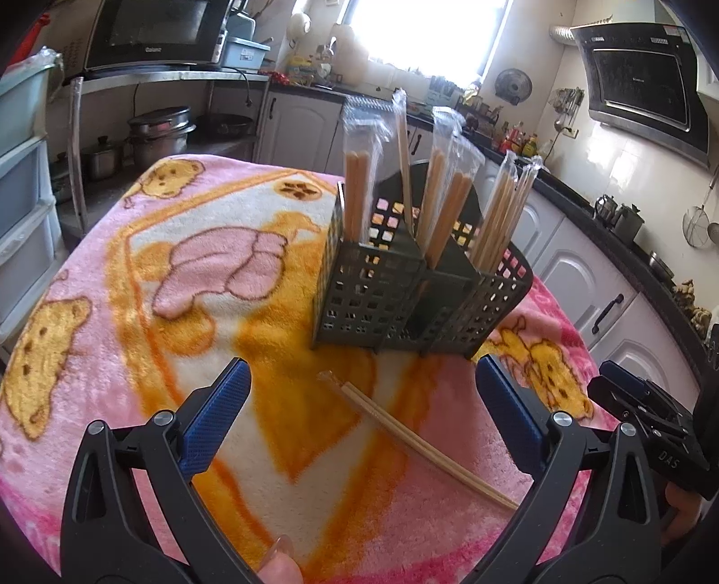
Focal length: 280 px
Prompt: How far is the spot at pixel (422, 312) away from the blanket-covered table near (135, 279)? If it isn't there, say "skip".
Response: 28.7cm.

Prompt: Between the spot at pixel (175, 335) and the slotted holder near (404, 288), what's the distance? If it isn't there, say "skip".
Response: 19.3cm.

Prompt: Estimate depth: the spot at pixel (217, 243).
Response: 29.9cm.

